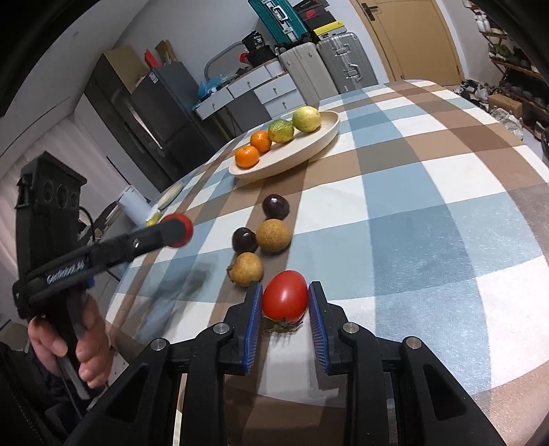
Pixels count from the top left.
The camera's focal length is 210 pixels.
If a depth map placed the green fruit near column 281, row 129 at the distance where the yellow-green fruit near column 273, row 236 really is, would the mapped distance for the green fruit near column 281, row 129 be too high or too low?
Answer:
too low
Towing the green fruit near column 281, row 129 and the yellow-green fruit near column 273, row 236 away from the lens together, is the green fruit near column 281, row 129 the trailing one?
Answer:
no
